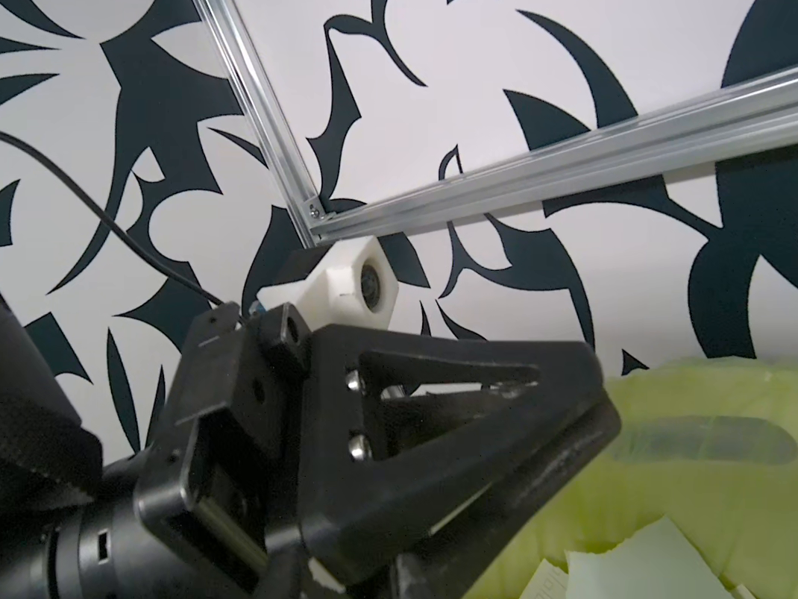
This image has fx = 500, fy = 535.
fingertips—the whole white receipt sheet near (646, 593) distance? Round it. 25 cm
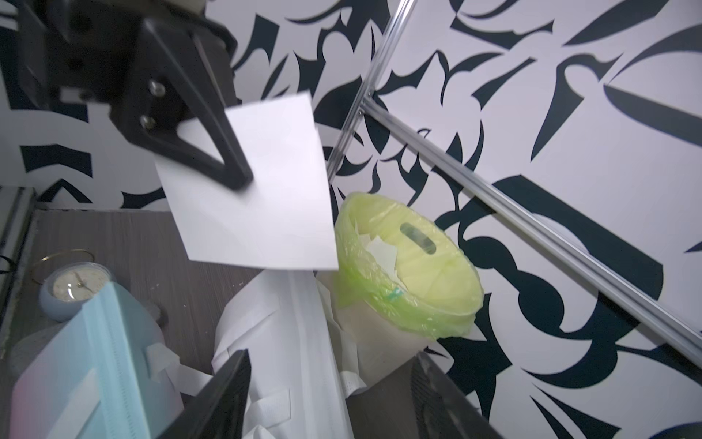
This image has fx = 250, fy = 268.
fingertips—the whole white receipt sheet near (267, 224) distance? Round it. 8 cm
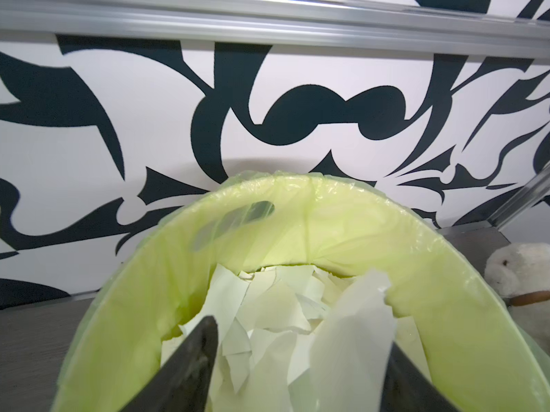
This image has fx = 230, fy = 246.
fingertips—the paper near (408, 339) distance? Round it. 19 cm
